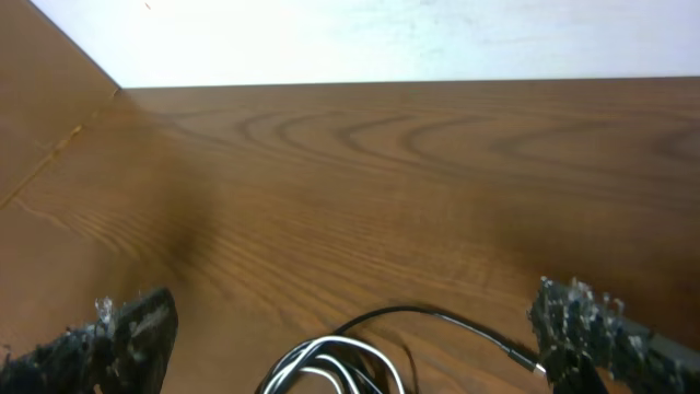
[request] Need to know the nearer one: the surface at [191, 23] or the surface at [117, 56].
[reply] the surface at [191, 23]
[request] i need the depth for the surface at [106, 178]
[reply] approx. 65.6 centimetres
[request] From where this photo was taken, how far away is the surface at [347, 293]?
[reply] approx. 34.3 centimetres
[request] distance the surface at [654, 342] and the surface at [347, 293]
[reply] approx. 29.3 centimetres
